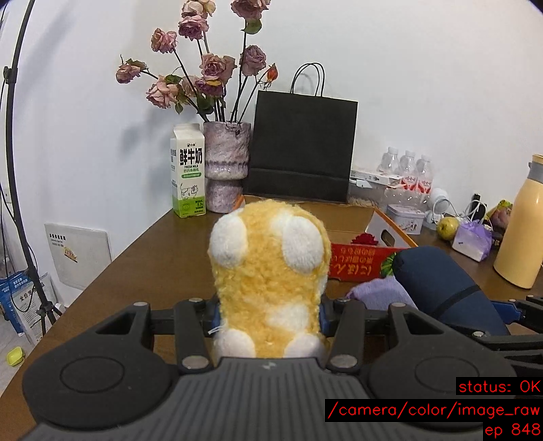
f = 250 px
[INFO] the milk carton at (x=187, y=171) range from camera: 23.3 inches
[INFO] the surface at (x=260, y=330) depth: 3.7 inches
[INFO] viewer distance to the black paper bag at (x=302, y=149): 24.1 inches
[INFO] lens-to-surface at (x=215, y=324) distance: 3.9 inches
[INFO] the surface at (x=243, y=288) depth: 3.9 inches
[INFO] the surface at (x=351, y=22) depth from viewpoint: 22.0 inches
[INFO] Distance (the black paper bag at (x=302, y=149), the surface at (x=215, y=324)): 22.6 inches
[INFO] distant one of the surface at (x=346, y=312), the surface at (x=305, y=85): the surface at (x=305, y=85)
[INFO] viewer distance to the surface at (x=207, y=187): 26.7 inches
